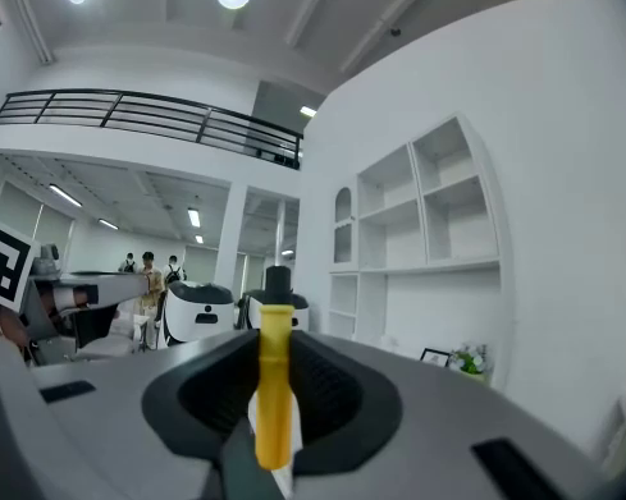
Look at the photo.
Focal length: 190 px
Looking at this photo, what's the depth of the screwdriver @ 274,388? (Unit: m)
roughly 0.10 m
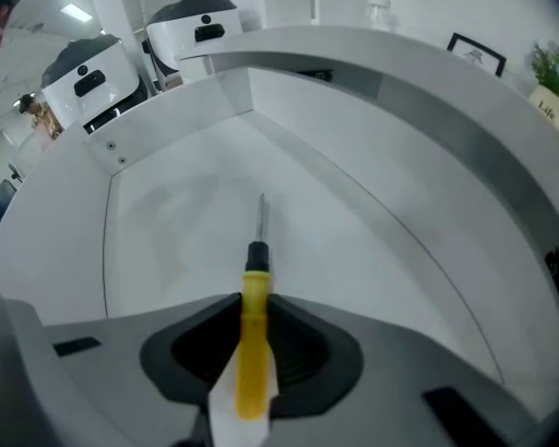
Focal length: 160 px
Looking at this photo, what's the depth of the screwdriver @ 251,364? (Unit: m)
roughly 0.09 m
